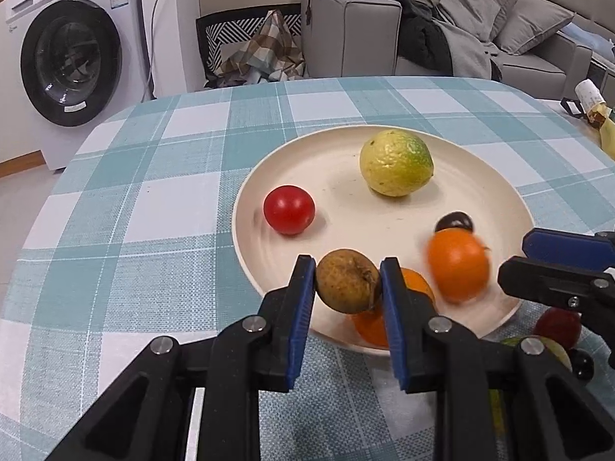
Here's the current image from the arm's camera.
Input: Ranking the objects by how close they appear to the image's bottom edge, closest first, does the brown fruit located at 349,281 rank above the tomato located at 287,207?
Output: yes
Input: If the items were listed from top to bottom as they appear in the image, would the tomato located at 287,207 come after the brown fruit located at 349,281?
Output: no
